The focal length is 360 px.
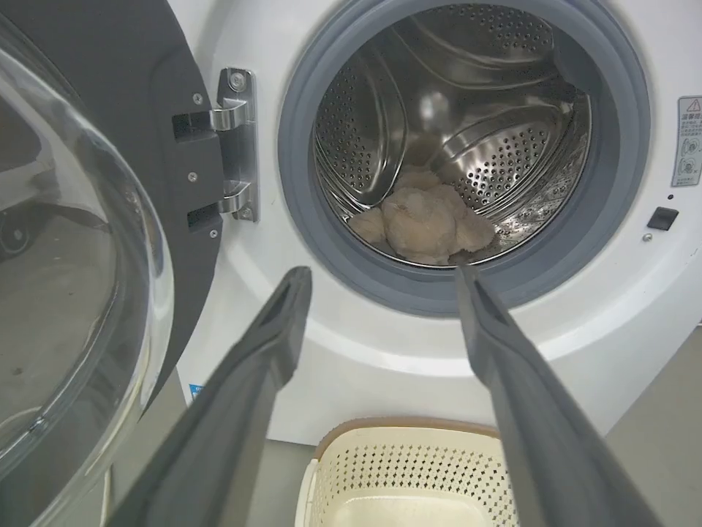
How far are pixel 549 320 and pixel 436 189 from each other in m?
0.348

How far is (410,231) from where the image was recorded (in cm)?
60.4

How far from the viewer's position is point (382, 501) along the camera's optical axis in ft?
1.754

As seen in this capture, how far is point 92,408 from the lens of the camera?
0.242 metres

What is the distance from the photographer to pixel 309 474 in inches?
16.11

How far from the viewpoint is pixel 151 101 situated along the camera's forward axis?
239mm

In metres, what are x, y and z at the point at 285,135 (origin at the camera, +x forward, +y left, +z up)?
(0.329, 0.060, 0.117)

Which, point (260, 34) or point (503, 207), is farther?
point (503, 207)

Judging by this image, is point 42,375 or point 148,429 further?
point 148,429

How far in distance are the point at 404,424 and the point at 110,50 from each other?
484 mm

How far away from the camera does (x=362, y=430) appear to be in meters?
0.475

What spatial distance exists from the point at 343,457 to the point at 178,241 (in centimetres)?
36.3

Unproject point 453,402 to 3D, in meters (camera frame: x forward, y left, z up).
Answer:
(0.471, -0.137, -0.188)

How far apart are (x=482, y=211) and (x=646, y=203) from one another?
0.390m

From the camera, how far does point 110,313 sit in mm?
267

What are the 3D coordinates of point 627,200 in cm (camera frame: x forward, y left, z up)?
(30.6, -26.1, 6.0)

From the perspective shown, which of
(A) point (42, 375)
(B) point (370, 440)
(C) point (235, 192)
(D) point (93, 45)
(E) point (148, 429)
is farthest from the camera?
(E) point (148, 429)

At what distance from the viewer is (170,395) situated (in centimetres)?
64.1

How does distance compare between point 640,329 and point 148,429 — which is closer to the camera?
point 640,329

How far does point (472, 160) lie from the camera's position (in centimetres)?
68.1

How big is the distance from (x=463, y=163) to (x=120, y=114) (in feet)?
1.954

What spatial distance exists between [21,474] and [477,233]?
0.633 metres

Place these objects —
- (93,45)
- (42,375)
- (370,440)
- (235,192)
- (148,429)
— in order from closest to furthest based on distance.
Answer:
(93,45)
(42,375)
(235,192)
(370,440)
(148,429)
